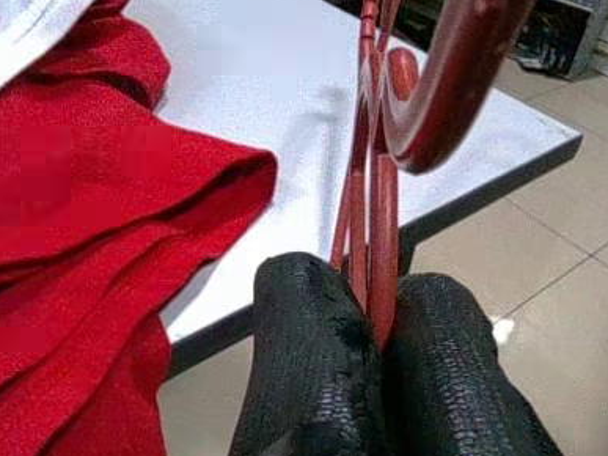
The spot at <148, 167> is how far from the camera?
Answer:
Approximately 0.240 meters
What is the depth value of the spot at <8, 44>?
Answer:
Approximately 0.268 meters
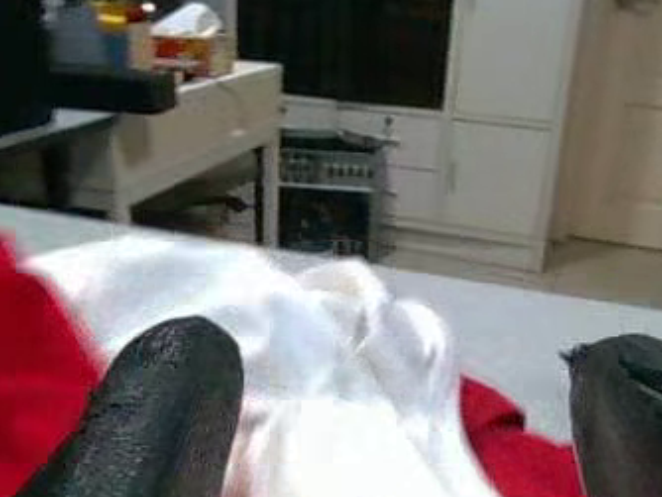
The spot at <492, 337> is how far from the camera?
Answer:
Approximately 0.452 meters
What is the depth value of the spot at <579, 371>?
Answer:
Approximately 0.099 meters
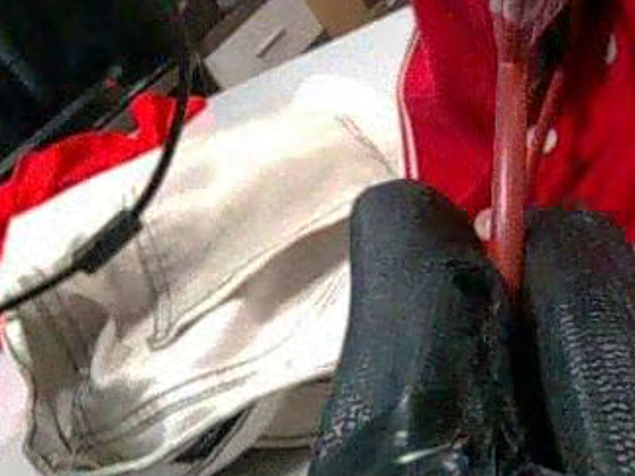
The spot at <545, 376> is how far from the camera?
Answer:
Approximately 0.067 meters
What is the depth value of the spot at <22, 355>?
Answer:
Approximately 0.387 meters
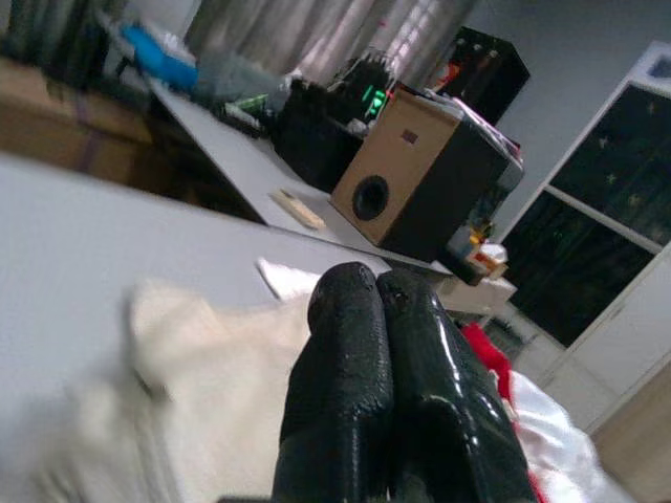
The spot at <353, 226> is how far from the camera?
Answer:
Approximately 1.011 meters
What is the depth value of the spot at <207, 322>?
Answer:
Approximately 0.386 meters
